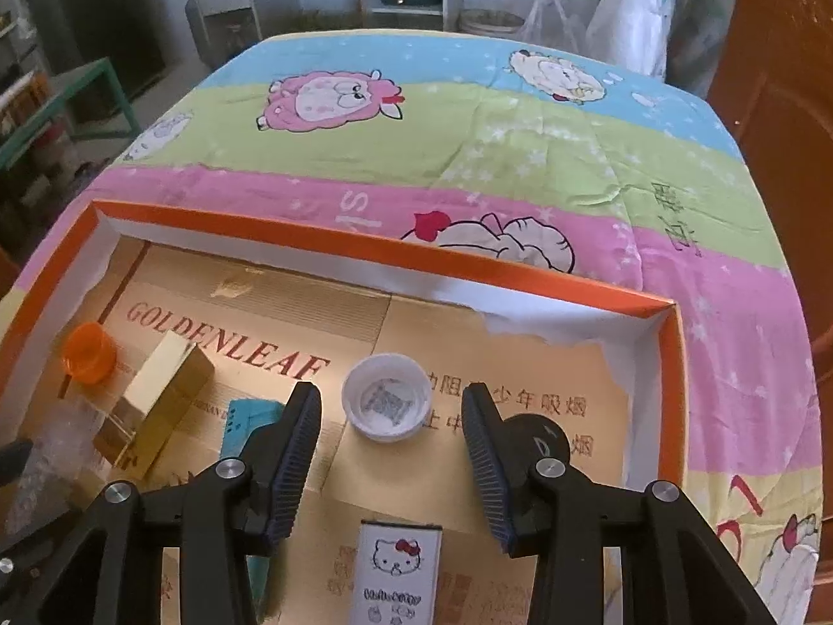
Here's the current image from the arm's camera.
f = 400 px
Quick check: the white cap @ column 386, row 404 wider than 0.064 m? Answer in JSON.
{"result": false}

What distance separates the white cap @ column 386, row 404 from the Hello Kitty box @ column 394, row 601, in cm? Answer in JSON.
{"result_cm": 7}

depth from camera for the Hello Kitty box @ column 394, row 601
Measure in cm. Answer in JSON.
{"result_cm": 9}

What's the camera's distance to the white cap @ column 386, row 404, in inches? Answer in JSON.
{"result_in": 5}

